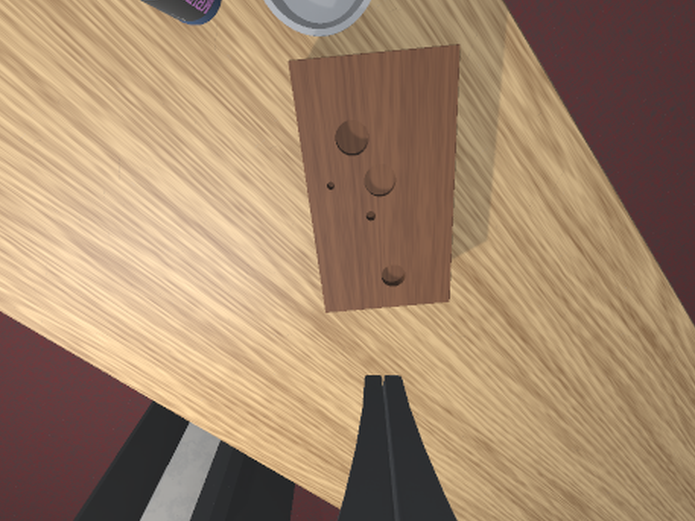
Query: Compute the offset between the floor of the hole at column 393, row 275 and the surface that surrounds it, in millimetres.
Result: approx. 10 mm
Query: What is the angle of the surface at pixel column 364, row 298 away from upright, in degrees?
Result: approx. 90 deg
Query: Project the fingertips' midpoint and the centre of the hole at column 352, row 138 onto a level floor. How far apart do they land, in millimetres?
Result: approx. 73 mm
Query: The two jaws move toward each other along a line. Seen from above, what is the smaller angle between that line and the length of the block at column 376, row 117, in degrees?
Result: approx. 85 deg
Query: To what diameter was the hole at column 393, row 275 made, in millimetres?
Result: approx. 22 mm
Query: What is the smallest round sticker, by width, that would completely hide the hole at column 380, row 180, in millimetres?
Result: approx. 25 mm
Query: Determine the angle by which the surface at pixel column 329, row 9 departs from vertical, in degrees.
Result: approx. 90 deg
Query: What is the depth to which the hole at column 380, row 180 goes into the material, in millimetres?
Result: approx. 7 mm
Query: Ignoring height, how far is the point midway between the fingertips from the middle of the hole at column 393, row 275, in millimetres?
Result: approx. 52 mm
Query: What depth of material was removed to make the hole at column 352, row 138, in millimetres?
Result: approx. 16 mm
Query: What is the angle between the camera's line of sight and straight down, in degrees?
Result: approx. 23 deg
